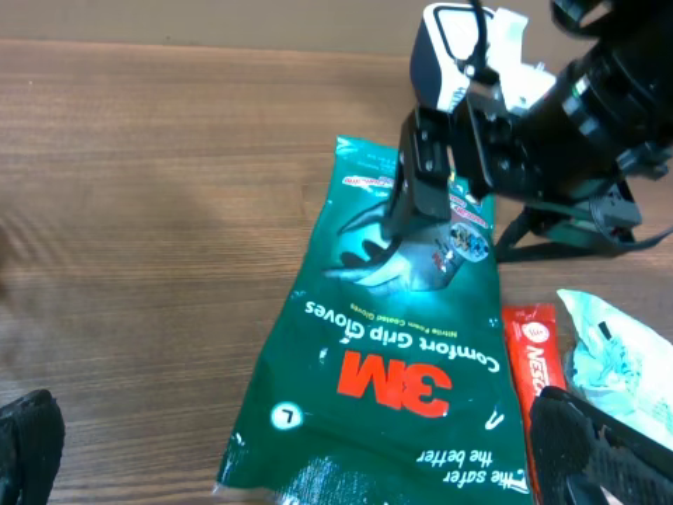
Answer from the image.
Q1. For this image, determine the depth of the point at (205, 73). Answer in centimeters.
A1. 50

Q2. How far is the point at (25, 96) from me, looking through this camera in centimeters?
A2. 41

Q3. Can you tell how far the point at (351, 183) is from the camera in centimeters?
A3. 35

